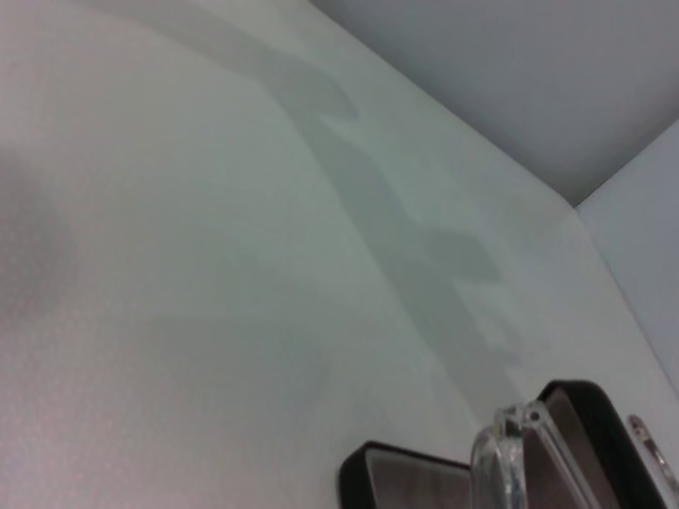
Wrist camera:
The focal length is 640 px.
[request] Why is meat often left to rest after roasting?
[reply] So it keeps its juices
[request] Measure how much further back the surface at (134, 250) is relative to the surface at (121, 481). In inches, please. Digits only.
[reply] 2.3
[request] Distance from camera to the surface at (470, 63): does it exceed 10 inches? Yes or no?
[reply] yes
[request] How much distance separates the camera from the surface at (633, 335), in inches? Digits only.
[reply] 22.2
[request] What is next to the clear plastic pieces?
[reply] Black-edged grey parts
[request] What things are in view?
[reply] A pale surface with shadows on it, plain pale panels meeting in a corner, and dark-edged parts with clear plastic pieces.
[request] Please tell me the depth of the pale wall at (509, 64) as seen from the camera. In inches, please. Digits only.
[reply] 24.1
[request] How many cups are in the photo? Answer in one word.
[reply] Zero
